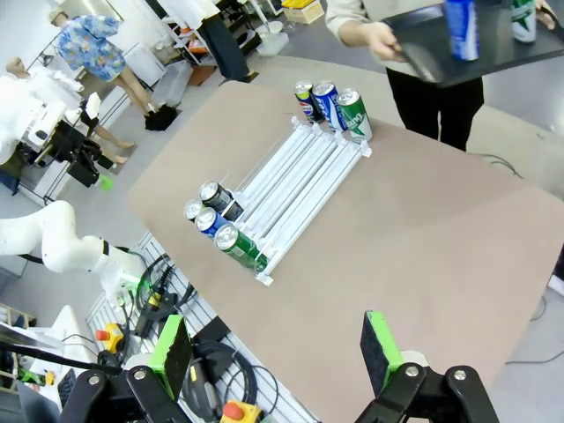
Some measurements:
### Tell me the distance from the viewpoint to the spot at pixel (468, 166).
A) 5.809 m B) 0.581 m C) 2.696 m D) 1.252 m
B)

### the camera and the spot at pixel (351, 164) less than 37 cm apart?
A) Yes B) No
B)

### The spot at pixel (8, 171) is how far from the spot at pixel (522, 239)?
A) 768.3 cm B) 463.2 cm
B)

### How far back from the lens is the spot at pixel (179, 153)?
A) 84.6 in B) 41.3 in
B)

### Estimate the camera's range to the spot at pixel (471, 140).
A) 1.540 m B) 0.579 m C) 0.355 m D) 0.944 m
A)

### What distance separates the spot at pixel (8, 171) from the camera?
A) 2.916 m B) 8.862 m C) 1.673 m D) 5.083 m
A)

